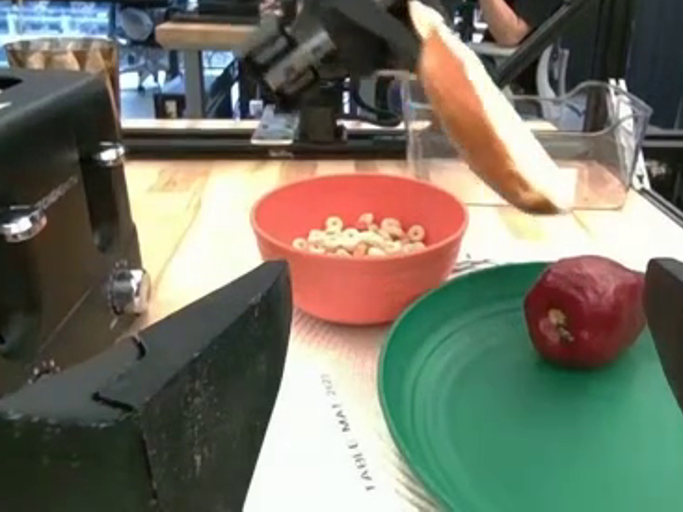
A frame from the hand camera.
Measuring sideways from the bagel, which edge of the frame, right or left, could a ruler reach in the shortest distance? Answer: right
Which of the image's two halves, right or left, should you print if you want the bagel out of the print? Answer: left
